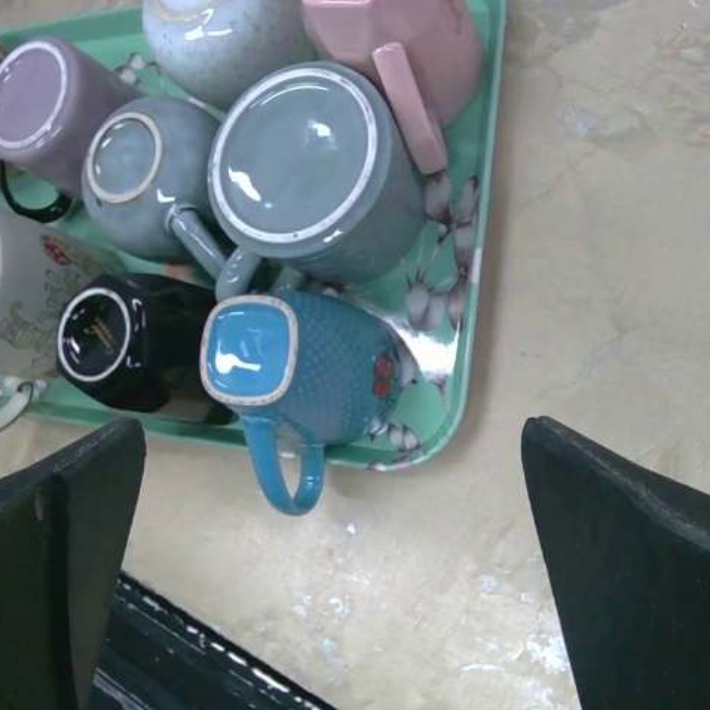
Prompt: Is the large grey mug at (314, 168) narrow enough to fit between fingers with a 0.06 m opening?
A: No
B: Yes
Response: A

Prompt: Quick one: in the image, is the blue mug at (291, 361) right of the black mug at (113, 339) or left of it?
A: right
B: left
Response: A

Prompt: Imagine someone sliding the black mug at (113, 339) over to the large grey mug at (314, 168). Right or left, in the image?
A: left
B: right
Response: B

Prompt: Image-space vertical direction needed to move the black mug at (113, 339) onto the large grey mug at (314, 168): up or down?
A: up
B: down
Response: A

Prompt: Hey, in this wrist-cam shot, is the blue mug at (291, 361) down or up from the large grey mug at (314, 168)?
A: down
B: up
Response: A

